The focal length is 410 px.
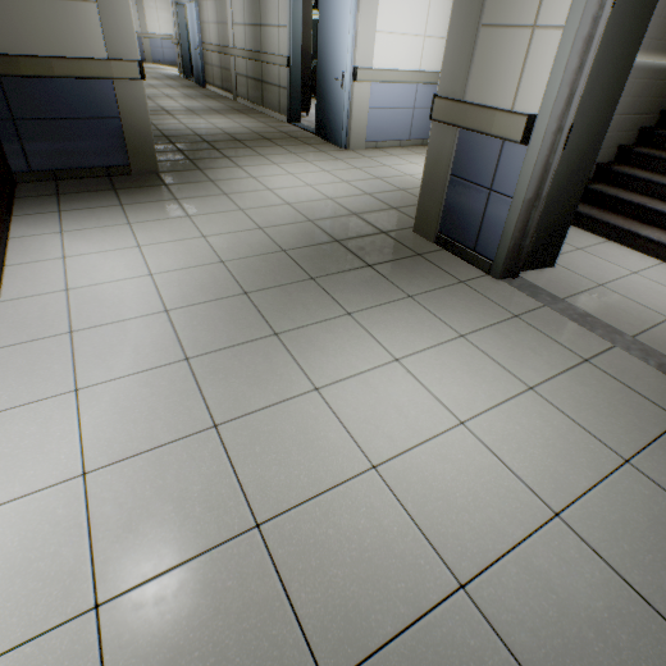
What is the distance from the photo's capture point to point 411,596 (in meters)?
1.35

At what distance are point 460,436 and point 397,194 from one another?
3502 mm

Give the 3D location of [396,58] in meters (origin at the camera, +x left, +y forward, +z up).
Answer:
(-0.97, 5.91, 4.18)

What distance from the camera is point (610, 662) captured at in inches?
48.7

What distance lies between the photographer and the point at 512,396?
6.86 ft

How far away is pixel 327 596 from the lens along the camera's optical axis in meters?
1.34

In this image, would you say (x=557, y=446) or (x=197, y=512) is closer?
(x=197, y=512)

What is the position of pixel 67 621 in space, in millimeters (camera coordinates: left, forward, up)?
(761, 1257, -822)

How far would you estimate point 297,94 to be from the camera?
299 inches

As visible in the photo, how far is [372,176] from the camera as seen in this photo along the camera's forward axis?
5.22 meters

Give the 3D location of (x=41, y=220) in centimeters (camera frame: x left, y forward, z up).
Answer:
(246, 347, 96)

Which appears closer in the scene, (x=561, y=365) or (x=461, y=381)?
(x=461, y=381)

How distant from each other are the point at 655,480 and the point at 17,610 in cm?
232

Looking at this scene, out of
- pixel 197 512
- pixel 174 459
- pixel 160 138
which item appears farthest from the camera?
pixel 160 138

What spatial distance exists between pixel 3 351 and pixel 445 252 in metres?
3.04

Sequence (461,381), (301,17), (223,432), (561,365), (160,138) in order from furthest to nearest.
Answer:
(301,17) > (160,138) > (561,365) > (461,381) > (223,432)

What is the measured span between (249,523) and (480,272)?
251 centimetres

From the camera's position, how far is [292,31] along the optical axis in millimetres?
6941

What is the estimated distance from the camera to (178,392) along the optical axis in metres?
1.99

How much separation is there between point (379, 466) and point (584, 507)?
0.80m

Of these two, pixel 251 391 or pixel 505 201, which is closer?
pixel 251 391

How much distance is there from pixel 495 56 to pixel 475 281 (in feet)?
5.01

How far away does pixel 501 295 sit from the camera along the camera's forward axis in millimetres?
2909
